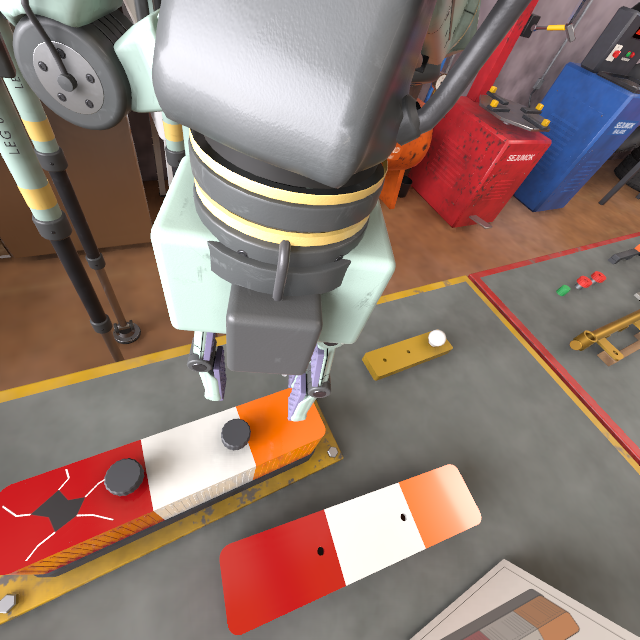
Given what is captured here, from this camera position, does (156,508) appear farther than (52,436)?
No

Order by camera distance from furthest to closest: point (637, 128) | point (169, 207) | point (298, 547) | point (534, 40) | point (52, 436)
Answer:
point (637, 128) > point (534, 40) > point (52, 436) > point (298, 547) > point (169, 207)

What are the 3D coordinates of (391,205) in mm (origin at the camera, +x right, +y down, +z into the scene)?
(505, -809, 2299)

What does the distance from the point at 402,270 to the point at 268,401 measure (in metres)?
1.742

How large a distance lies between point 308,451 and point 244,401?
112 millimetres

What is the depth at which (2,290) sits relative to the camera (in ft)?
4.296

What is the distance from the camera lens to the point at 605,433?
49.9 centimetres

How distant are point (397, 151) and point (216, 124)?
6.934 feet

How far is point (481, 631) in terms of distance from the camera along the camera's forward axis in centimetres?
29.0

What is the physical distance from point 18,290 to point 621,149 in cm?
407.2

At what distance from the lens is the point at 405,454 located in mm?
411

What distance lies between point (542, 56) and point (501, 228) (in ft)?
4.342

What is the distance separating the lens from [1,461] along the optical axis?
0.318 meters

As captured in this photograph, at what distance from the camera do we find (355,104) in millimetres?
66

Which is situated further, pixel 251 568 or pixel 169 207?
pixel 251 568

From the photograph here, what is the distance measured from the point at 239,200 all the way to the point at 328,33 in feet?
0.137

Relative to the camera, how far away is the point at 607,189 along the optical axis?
3.523 m

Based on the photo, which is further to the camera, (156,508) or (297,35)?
(156,508)

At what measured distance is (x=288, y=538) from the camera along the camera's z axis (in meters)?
0.283

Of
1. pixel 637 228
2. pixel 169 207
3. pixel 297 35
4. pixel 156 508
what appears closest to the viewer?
pixel 297 35

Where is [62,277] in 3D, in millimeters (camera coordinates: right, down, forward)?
(-1112, -184, 1405)

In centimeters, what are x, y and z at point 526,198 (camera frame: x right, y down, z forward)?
(176.6, -103.9, 278.3)

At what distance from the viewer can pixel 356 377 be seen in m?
0.463
